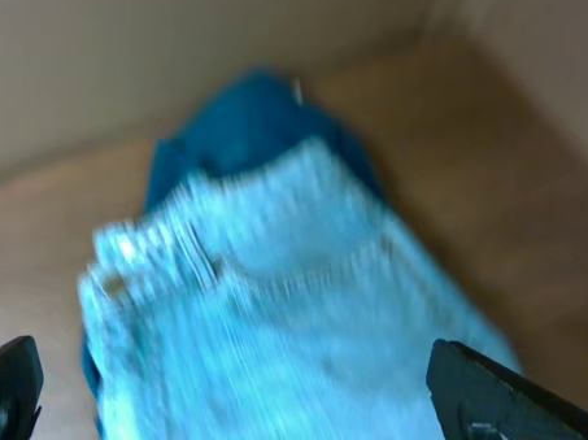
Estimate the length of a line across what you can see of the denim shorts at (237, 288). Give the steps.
Actual span ≈ 27.3 cm
Endpoints: (79, 288), (457, 288)
Span in the image = 457 − 79 = 378 px
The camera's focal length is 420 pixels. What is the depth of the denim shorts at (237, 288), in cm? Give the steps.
Depth = focal length × actual span ÷ span in the image = 420 × 27.3 ÷ 378 = 30.3 cm
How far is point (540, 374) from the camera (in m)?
0.272
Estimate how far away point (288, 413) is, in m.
0.258
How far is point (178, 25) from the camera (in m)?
0.328
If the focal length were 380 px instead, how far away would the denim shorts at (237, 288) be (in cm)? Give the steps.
Depth = focal length × actual span ÷ span in the image = 380 × 27.3 ÷ 378 = 27.4 cm
